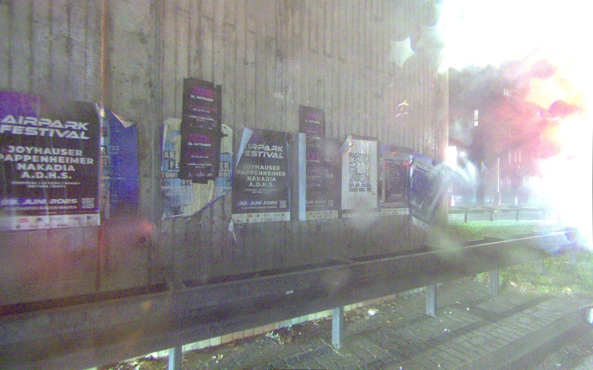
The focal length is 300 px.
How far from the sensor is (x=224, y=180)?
8.68 ft

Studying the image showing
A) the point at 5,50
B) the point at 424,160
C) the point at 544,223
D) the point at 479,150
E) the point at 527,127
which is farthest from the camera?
the point at 527,127

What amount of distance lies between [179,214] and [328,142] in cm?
167

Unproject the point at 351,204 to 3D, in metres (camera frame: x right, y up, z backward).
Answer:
(0.59, -0.19, -3.44)

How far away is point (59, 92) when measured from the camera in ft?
6.72

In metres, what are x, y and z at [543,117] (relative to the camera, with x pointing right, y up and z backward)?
(42.18, 11.55, -52.53)

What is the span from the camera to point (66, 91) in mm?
2057

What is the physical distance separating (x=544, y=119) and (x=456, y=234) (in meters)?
59.5

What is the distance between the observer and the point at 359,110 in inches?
138

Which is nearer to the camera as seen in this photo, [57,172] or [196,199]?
[57,172]

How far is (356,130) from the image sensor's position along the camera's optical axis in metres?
3.51

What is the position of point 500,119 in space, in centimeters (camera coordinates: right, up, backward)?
(2986, 961, -4499)

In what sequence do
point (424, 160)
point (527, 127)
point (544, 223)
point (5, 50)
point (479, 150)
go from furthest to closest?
point (527, 127) > point (479, 150) > point (544, 223) > point (424, 160) > point (5, 50)

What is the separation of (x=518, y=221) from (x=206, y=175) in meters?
12.8

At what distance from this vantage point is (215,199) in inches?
103

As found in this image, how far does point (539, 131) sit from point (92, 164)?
65772mm

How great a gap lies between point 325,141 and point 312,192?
0.56 m

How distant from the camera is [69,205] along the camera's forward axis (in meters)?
2.07

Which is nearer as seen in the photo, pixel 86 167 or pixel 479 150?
pixel 86 167

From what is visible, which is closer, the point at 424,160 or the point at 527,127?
the point at 424,160

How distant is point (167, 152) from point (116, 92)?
0.53 metres

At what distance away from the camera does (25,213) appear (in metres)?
1.93

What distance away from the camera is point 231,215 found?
2.68 meters
